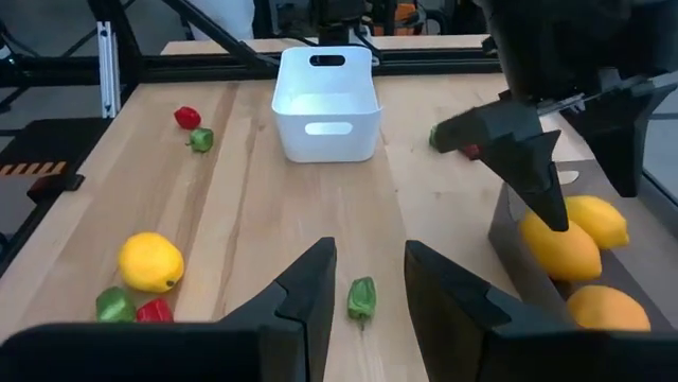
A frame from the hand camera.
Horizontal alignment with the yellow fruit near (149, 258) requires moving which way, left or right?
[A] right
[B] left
B
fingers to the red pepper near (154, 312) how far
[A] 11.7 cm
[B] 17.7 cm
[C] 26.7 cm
C
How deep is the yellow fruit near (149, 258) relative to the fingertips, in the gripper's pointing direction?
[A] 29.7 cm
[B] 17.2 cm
B
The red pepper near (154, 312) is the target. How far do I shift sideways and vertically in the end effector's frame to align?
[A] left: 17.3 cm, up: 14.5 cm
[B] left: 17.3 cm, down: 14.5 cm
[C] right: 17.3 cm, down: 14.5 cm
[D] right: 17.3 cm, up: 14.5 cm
B
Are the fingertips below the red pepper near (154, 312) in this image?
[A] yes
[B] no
B
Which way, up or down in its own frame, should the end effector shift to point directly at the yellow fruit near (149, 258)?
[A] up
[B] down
B
